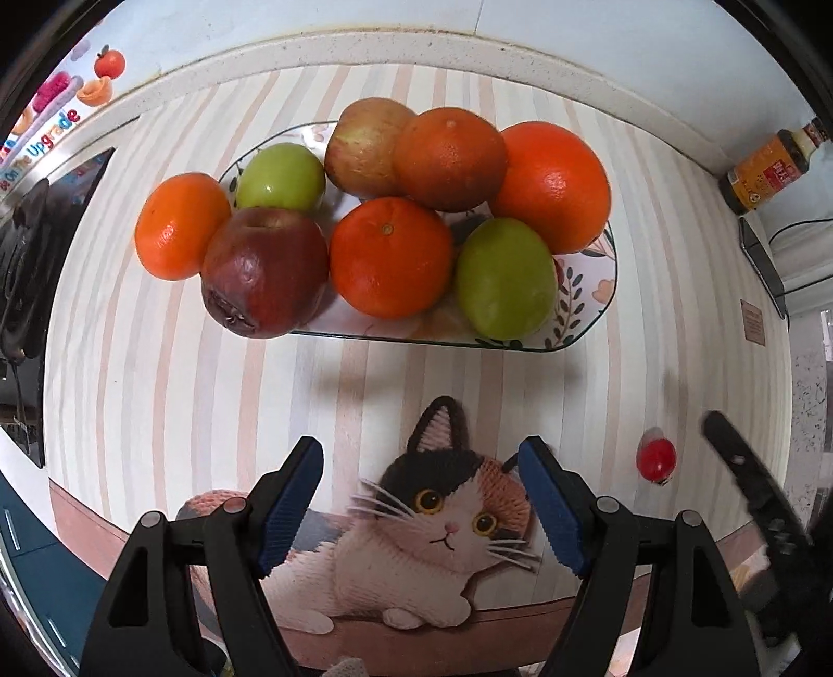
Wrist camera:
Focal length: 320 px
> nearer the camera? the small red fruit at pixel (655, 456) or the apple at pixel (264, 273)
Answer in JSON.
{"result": "apple"}
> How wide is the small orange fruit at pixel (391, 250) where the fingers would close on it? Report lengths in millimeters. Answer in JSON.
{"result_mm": 59}
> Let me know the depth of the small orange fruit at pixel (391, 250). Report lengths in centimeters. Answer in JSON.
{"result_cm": 13.8}
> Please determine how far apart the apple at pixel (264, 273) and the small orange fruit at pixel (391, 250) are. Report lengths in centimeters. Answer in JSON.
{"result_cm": 5.7}
